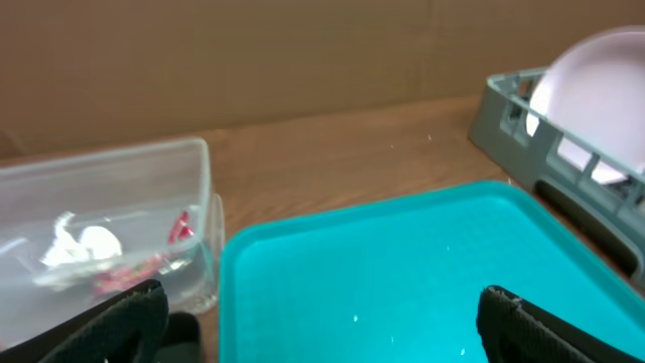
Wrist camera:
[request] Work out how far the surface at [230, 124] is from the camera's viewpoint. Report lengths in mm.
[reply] 665
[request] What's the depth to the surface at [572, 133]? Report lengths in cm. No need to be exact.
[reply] 40
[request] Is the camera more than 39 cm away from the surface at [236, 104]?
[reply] Yes.
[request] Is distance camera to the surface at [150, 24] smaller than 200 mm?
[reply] No.
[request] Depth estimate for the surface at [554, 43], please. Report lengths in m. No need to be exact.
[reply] 0.69
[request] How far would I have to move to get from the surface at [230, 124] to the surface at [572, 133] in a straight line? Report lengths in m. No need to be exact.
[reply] 0.57
